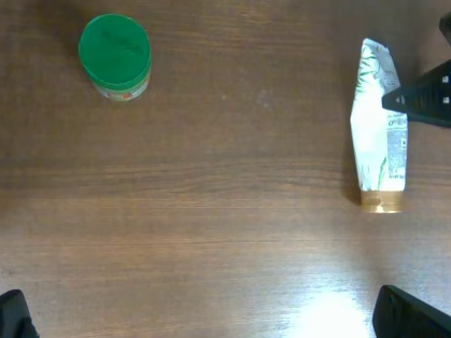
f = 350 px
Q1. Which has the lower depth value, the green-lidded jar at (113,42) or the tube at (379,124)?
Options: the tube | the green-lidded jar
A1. the green-lidded jar

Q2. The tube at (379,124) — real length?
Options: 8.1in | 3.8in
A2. 8.1in

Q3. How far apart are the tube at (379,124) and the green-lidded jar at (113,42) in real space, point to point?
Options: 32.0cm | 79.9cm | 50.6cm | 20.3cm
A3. 32.0cm

